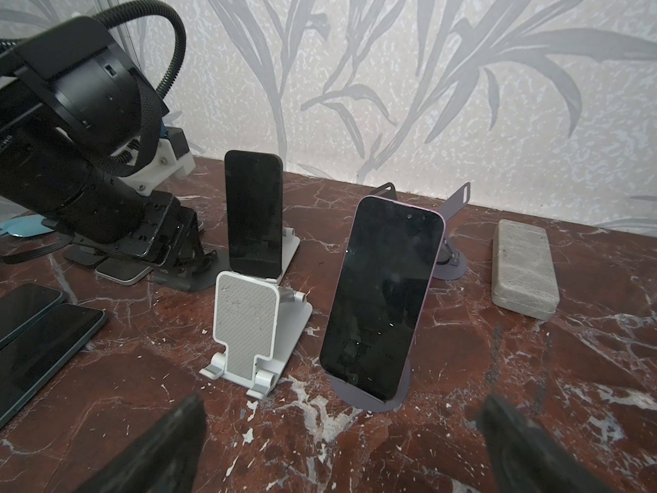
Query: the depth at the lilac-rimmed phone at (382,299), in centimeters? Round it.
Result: I'd say 22 cm.
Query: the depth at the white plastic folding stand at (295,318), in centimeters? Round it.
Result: I'd say 32 cm.
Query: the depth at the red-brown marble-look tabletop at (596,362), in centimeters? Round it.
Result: I'd say 28 cm.
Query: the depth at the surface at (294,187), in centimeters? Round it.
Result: I'd say 60 cm.
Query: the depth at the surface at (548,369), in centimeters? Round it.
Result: I'd say 28 cm.
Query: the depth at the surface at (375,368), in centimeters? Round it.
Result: I'd say 22 cm.
